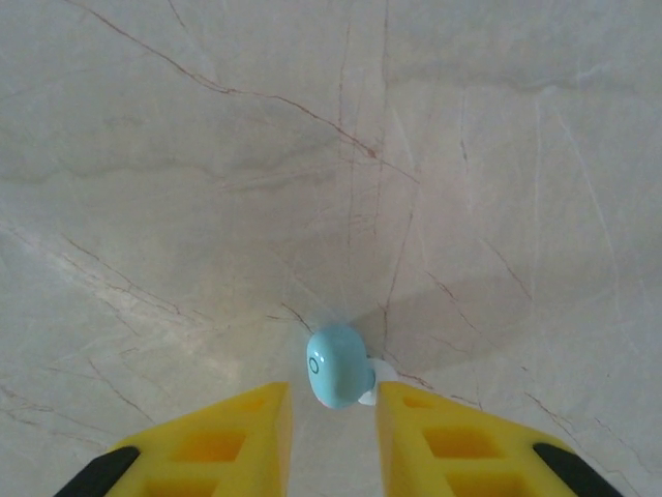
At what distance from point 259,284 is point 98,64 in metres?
0.06

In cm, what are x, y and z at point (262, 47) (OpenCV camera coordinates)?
(-1.4, -4.5, 8.9)

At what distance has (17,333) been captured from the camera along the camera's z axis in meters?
0.10

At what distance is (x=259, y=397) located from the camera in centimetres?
8.2

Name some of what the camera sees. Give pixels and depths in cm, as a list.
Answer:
- table (207, 155): 9.4 cm

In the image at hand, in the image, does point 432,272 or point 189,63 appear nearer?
point 189,63

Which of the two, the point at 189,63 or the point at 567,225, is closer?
the point at 189,63

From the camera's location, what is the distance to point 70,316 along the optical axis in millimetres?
101

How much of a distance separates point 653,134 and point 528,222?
0.04 metres

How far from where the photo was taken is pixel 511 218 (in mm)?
107

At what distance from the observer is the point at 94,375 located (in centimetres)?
10.6

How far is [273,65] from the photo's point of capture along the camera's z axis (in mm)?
90

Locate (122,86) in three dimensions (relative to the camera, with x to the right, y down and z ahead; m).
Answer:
(-0.044, -0.036, 0.088)

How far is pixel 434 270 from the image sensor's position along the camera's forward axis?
109mm

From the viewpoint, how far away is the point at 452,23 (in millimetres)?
92

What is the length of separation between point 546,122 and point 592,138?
14 millimetres

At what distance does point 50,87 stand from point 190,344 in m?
0.07
